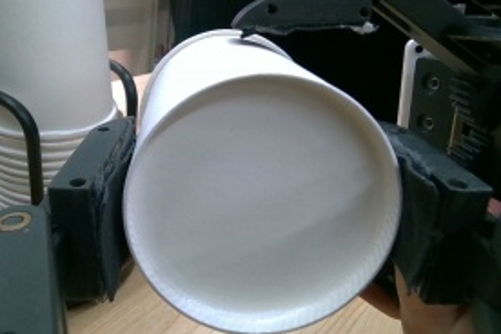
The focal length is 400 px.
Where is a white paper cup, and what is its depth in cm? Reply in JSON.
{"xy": [262, 191], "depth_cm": 8.2}
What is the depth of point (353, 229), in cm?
8.4
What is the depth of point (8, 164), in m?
0.204
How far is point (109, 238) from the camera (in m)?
0.080
